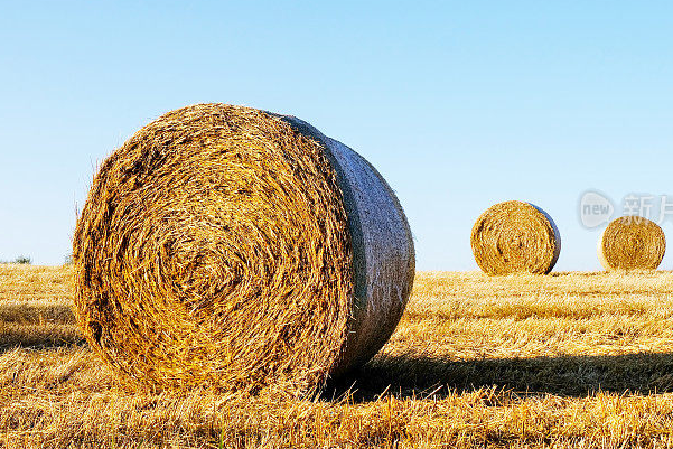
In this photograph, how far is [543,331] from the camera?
7.74 meters

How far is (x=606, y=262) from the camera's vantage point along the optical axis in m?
20.8

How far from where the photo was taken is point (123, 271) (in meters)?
5.83

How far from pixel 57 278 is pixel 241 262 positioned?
12.3 m

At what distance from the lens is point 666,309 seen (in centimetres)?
926

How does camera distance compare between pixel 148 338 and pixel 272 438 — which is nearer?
pixel 272 438

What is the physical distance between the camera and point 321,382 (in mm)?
5178

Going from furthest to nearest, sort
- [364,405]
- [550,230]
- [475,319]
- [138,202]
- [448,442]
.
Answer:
[550,230]
[475,319]
[138,202]
[364,405]
[448,442]

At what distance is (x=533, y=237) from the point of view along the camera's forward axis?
59.8ft

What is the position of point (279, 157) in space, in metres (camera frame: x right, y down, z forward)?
(-0.40, -0.48, 5.30)

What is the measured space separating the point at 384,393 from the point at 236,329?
1.16m

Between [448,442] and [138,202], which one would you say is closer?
[448,442]

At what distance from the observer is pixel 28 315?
32.4 feet

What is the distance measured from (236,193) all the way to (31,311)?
5887 millimetres

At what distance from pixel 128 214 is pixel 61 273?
12.9 metres

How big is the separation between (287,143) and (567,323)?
4385 mm

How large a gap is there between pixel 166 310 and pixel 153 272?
0.99 feet

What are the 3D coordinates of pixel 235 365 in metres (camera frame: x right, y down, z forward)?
(-0.72, 1.02, 5.45)

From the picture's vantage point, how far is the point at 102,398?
17.5 feet

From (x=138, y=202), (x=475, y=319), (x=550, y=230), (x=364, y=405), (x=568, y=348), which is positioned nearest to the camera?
(x=364, y=405)

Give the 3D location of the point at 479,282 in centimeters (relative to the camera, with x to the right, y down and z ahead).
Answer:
(302, 123, 1559)

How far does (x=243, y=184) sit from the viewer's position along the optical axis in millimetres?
5435

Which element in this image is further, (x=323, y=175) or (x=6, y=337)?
(x=6, y=337)
